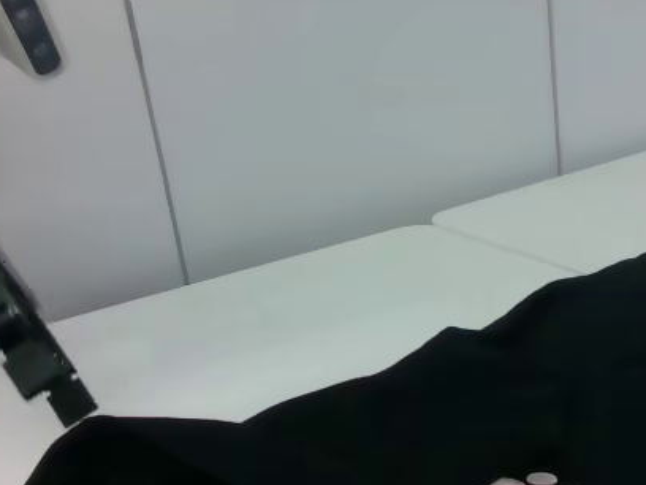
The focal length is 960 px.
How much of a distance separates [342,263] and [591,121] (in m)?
0.35

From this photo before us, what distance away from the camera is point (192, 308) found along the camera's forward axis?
0.76 meters

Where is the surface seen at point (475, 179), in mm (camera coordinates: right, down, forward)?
(155, -63, 965)

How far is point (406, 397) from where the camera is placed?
1.726 ft

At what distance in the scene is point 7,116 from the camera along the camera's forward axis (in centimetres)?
79.7

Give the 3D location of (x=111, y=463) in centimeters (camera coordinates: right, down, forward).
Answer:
(-10.2, 10.7, 46.9)

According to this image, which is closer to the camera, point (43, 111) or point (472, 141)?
point (43, 111)

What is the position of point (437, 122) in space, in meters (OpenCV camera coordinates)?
(0.112, -0.117, 0.932)

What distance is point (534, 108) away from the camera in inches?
38.06

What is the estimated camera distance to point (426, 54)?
35.76 inches

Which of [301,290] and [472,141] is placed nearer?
[301,290]

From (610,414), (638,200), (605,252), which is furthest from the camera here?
(638,200)

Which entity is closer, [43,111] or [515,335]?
[515,335]

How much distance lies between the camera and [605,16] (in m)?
0.97

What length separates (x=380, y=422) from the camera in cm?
50.1

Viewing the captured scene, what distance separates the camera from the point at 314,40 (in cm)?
86.7

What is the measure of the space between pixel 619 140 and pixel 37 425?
0.68 meters

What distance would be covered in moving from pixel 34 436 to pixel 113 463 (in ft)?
0.42

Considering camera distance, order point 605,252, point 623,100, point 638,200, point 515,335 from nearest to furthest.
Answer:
1. point 515,335
2. point 605,252
3. point 638,200
4. point 623,100

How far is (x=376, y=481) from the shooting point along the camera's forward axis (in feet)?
1.47

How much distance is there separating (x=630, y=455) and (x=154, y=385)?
311mm

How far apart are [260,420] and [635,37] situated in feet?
2.17

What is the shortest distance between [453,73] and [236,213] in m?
0.25
